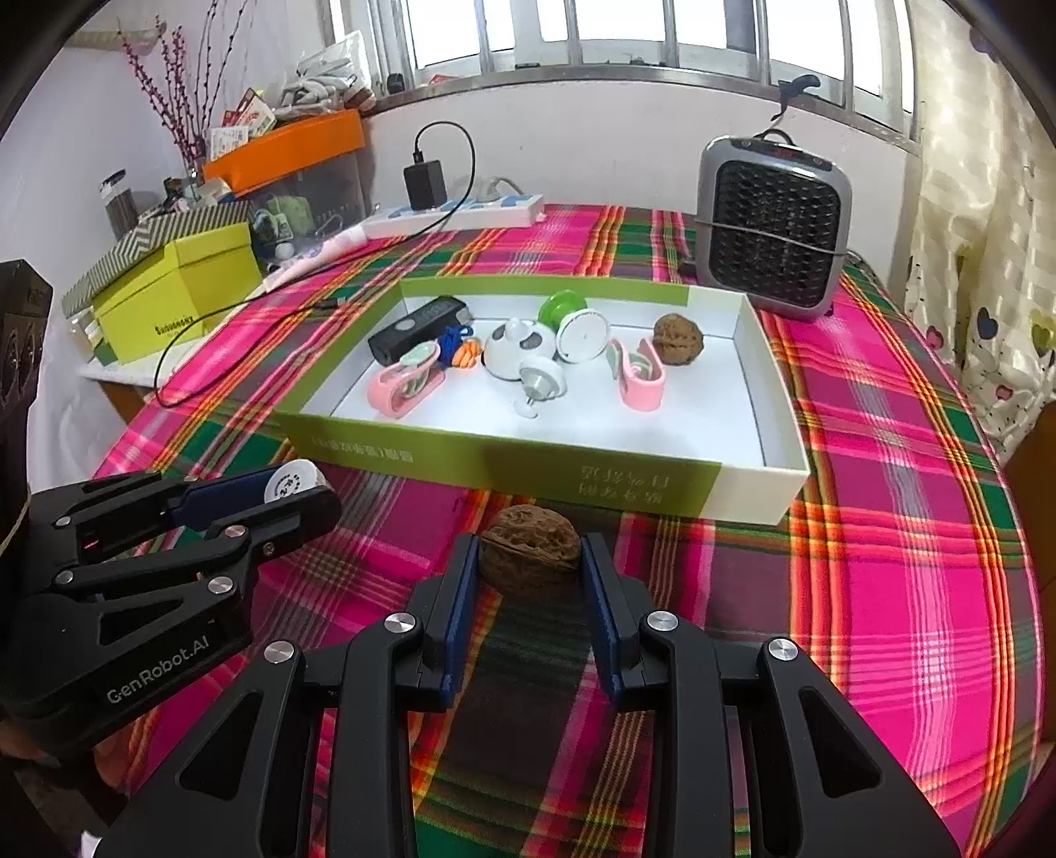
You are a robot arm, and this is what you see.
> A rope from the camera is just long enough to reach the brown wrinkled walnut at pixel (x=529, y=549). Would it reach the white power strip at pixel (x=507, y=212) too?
no
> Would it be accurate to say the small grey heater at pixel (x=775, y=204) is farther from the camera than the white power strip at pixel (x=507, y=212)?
no
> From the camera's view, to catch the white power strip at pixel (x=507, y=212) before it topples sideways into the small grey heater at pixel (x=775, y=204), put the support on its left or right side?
right
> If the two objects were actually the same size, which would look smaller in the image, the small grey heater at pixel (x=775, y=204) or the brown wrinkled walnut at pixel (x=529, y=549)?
the small grey heater
